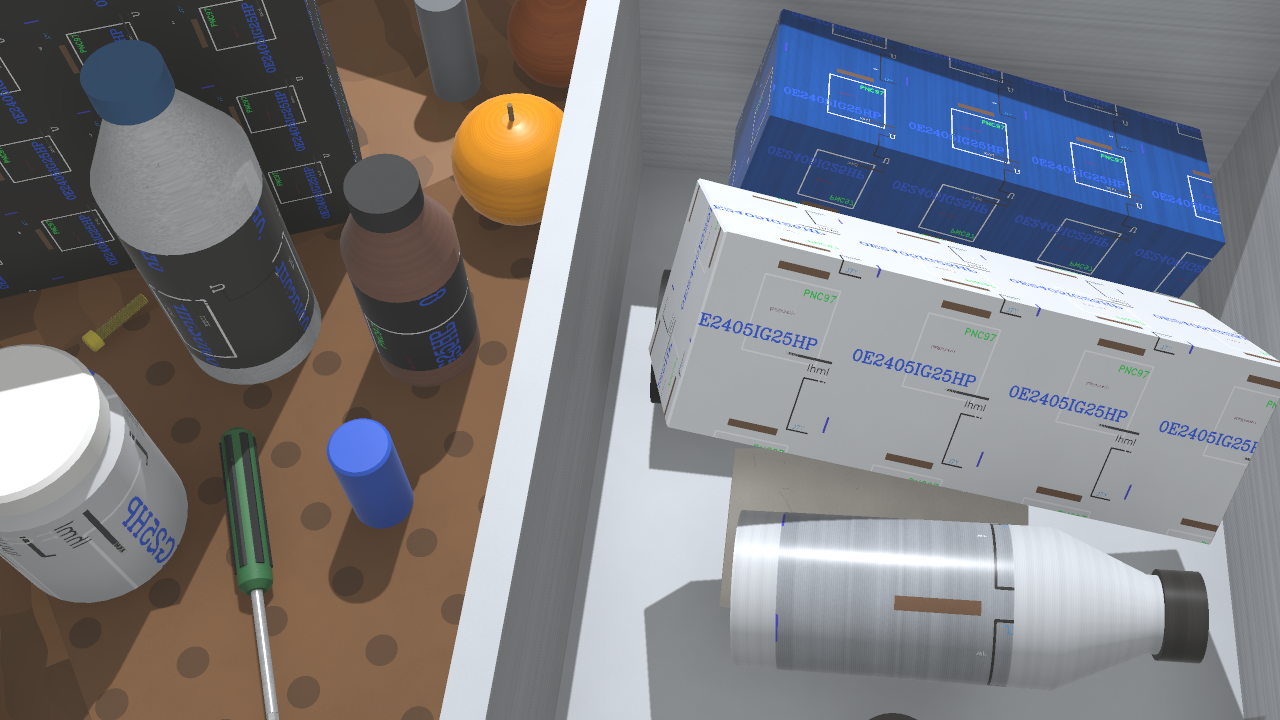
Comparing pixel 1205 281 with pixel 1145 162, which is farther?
pixel 1205 281

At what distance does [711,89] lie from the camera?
606 mm

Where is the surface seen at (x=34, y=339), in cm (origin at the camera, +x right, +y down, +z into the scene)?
(-29.2, -1.0, 62.1)

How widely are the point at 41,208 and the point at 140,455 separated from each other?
14.8 centimetres

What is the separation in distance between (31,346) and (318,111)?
0.16 m

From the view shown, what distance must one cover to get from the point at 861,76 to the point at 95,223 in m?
0.36

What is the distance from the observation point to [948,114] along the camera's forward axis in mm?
526

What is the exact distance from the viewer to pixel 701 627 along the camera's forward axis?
0.54 metres

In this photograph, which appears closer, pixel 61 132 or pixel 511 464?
pixel 511 464

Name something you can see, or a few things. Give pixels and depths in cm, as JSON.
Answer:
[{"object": "bottle", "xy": [197, 219], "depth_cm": 50.1}]

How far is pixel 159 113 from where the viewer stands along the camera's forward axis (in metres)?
0.47

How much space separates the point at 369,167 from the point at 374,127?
179 mm

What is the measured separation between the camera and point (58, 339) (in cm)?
62.1

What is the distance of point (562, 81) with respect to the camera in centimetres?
67.2

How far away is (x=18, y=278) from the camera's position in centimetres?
62.2

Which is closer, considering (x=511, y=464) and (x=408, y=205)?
(x=511, y=464)

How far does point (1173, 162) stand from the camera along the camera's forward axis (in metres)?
0.54

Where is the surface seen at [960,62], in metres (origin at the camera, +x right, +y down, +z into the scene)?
(0.137, -0.127, 0.551)
